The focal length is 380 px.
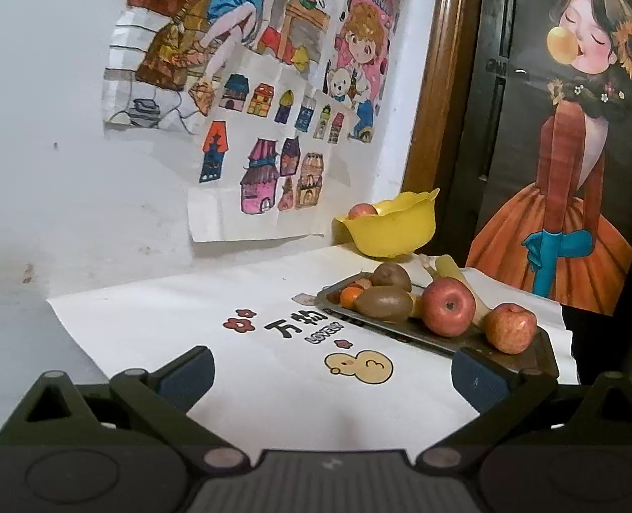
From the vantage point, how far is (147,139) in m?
0.36

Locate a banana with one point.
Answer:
[450, 269]

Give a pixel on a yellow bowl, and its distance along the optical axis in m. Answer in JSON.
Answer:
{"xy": [392, 227], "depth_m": 0.678}

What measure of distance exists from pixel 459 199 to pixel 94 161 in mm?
976

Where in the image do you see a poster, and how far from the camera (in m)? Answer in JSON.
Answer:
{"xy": [576, 137], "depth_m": 0.896}

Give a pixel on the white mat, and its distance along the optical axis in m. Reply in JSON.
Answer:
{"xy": [178, 318], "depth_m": 0.343}

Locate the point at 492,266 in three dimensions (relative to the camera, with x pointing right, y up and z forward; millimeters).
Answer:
(540, -30, 1052)

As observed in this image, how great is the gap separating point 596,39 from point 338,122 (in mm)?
987

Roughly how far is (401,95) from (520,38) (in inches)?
19.69

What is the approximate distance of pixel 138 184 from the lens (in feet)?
1.20

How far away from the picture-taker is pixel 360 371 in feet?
1.06

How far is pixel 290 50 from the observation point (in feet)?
1.64

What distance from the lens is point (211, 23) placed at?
0.36 m

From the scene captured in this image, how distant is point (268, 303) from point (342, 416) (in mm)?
200

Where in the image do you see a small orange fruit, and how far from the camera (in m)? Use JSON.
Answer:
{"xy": [351, 295], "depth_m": 0.450}

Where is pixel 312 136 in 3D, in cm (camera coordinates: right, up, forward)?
(-0.6, 20.9, 62.5)

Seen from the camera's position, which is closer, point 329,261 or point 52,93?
point 52,93

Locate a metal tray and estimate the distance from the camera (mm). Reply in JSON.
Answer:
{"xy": [537, 353], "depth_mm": 407}

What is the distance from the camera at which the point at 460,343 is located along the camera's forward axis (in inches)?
15.80

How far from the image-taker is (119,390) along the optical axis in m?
0.08

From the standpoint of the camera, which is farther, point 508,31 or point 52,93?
point 508,31

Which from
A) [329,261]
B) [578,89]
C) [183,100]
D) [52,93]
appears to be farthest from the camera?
[578,89]

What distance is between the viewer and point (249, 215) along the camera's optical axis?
1.753ft
